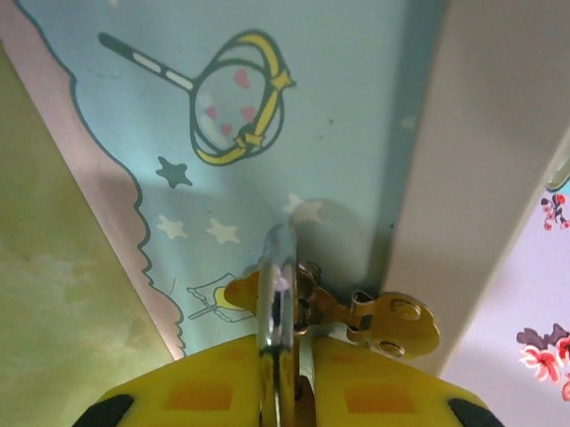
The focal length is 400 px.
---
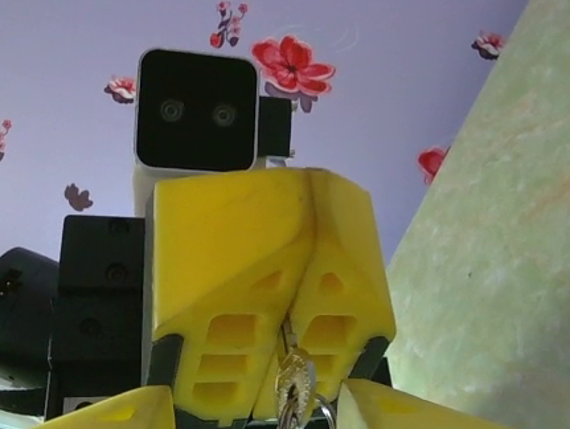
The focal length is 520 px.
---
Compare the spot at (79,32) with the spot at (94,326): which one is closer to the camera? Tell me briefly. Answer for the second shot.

The spot at (94,326), it seems.

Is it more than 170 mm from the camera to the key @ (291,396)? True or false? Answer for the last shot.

false

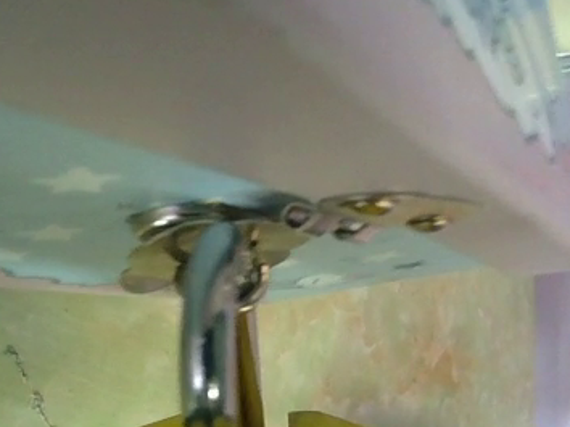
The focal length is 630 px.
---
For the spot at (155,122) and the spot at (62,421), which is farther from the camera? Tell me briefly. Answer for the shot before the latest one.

Looks like the spot at (155,122).

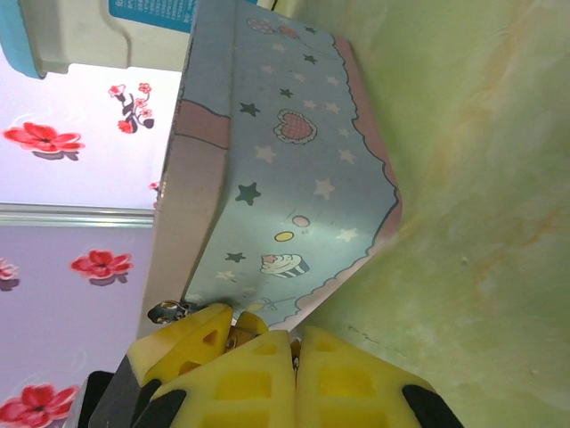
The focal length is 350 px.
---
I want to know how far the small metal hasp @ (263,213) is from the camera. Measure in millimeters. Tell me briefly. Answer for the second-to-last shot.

60 mm from the camera.

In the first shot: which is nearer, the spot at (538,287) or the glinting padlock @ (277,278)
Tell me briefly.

Going with the glinting padlock @ (277,278).

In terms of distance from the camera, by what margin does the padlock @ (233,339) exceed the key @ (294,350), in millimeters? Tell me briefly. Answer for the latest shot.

42 mm.

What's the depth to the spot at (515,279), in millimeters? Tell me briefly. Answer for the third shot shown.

The camera is 552 mm from the spot at (515,279).

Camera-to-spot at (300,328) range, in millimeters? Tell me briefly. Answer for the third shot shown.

Depth: 212 mm.

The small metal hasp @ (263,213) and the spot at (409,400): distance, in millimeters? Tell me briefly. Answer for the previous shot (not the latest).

It comes to 266 mm.

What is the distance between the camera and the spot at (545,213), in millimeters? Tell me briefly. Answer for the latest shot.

Roughly 93 mm from the viewpoint.

